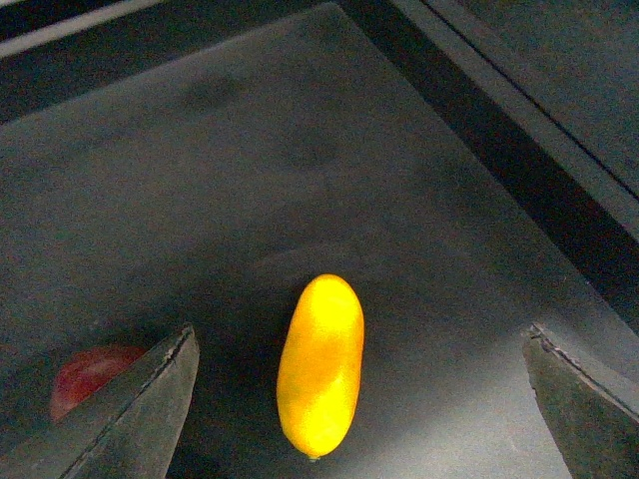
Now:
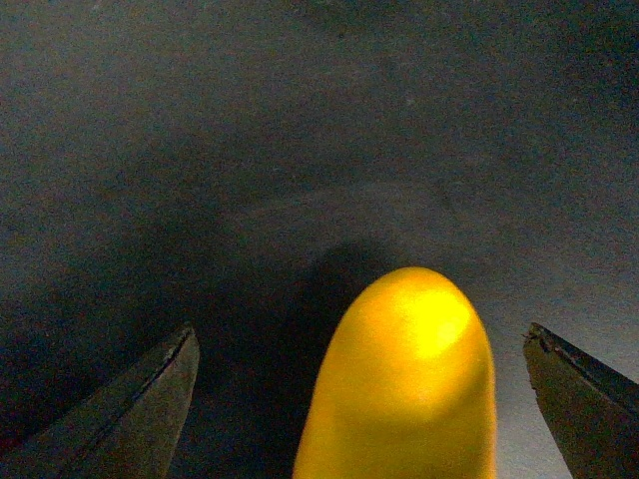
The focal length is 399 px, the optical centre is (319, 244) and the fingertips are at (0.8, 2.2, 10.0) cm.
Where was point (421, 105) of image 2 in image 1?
[345, 204]
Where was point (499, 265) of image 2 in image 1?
[383, 280]
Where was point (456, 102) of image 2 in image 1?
[363, 201]
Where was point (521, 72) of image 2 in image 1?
[396, 183]
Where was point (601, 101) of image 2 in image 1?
[437, 197]
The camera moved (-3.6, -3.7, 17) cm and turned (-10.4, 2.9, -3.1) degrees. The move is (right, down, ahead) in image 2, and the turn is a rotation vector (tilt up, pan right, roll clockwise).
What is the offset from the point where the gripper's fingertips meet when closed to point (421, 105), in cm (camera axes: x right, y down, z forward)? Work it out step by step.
Same point in image 1: (345, 204)
Lens distortion: small
Without the rotation = (345, 204) rotated by (10.4, -2.9, 3.1) degrees = (329, 130)
Parallax in x = 329 - 421 = -92 px
Pixels from centre = 329 - 319 = 10 px
Depth = (focal length × move right - pixels from centre × move ahead) / parallax = (399 × (-3.6) - 10 × 17) / (-92) = (-1436.4 - 170) / (-92) = -1606.4 / (-92) = 17.5 cm
Right of the camera = (x - centre x) × depth / focal length = (421 - 319) × 17.5 / 399 = 4.5 cm
Down from the camera = (y - centre y) × depth / focal length = (105 - 244) × 17.5 / 399 = -6.1 cm
Offset = (right, down, depth) - fingertips = (4.5, -6.1, 17.5) - (0.8, 2.2, 10.0) = (3.7, -8.3, 7.5) cm
Is that point where the fingertips would close? no
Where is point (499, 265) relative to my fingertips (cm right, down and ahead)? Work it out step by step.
Same point in image 1: (383, 280)
Lens distortion: small
Without the rotation = (383, 280) rotated by (10.4, -2.9, 3.1) degrees = (362, 210)
Parallax in x = 362 - 499 = -137 px
Pixels from centre = 362 - 319 = 43 px
Depth = (focal length × move right - pixels from centre × move ahead) / parallax = (399 × (-3.6) - 43 × 17) / (-137) = (-1436.4 - 731) / (-137) = -2167.4 / (-137) = 15.8 cm
Right of the camera = (x - centre x) × depth / focal length = (499 - 319) × 15.8 / 399 = 7.1 cm
Down from the camera = (y - centre y) × depth / focal length = (265 - 244) × 15.8 / 399 = 0.8 cm
Offset = (right, down, depth) - fingertips = (7.1, 0.8, 15.8) - (0.8, 2.2, 10.0) = (6.3, -1.4, 5.8) cm
Is that point where the fingertips would close? no
